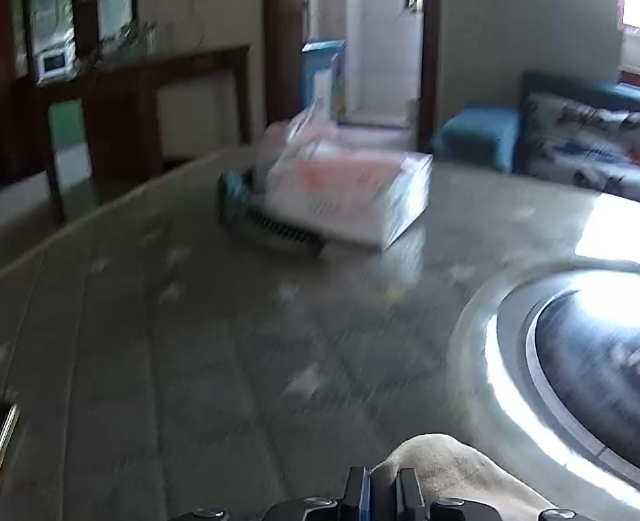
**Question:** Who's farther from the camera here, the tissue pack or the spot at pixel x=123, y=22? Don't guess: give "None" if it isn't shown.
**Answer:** The spot at pixel x=123, y=22

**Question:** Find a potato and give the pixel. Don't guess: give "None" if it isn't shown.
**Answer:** None

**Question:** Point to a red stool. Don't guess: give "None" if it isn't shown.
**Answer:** None

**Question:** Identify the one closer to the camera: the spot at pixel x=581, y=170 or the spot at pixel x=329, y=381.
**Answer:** The spot at pixel x=329, y=381

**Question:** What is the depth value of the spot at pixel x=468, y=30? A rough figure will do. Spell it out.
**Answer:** One hundred ninety-three centimetres

